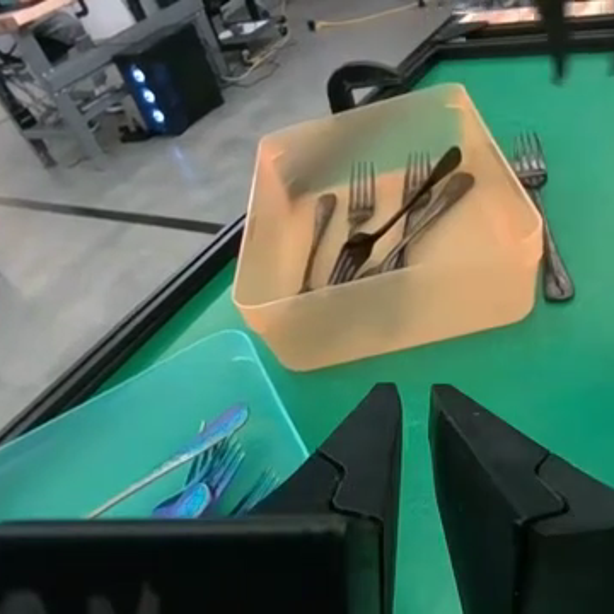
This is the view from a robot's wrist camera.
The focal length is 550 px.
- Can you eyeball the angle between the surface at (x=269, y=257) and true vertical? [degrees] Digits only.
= 5
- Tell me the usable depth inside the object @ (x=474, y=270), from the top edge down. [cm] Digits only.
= 6.4
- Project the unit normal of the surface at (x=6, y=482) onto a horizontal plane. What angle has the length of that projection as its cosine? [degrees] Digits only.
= 7
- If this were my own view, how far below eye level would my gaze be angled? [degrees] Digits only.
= 38
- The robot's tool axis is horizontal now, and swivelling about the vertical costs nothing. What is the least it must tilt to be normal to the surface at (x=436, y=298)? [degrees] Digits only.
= 6
